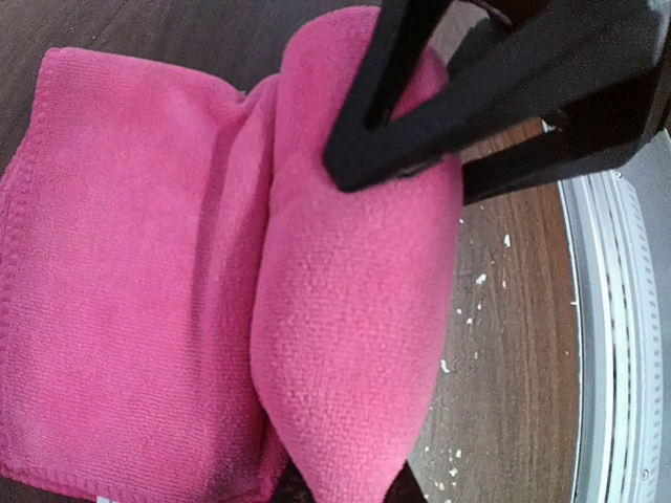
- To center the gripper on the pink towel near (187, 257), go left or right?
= left
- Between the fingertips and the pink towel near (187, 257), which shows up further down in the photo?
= the fingertips
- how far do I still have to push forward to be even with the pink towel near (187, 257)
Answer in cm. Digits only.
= 3
